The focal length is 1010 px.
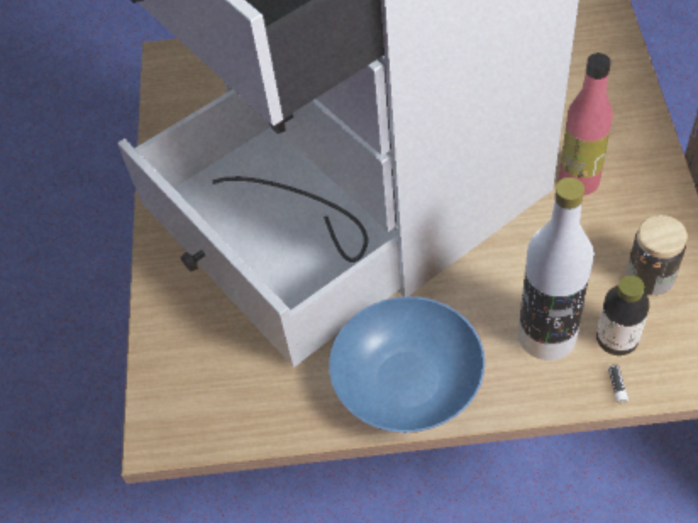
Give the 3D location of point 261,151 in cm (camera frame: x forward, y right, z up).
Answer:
(152.3, -13.0, 16.5)

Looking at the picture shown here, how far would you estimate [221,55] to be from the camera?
0.979 metres

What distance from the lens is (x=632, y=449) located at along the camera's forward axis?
192.7 cm

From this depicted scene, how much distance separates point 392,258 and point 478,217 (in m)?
0.143

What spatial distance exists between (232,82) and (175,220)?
409 mm

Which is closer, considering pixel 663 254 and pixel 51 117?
pixel 663 254

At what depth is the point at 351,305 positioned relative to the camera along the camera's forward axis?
51.32 inches

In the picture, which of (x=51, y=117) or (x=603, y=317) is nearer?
(x=603, y=317)

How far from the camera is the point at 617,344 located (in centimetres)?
126.1

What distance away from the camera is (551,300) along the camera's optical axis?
3.855 feet

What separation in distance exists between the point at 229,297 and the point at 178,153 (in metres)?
0.234

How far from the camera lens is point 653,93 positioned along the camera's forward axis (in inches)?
60.69

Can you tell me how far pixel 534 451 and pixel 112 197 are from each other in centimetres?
115.5

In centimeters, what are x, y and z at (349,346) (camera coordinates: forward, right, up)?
(129.3, 0.1, -10.9)

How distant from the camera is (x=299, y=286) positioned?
1.375 metres

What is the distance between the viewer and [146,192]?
141.2 centimetres

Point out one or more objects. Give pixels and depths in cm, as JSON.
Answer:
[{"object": "bottle", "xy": [588, 126], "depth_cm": 132.5}, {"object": "jar", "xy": [658, 253], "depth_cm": 125.4}, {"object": "bowl", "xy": [407, 364], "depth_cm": 129.7}]
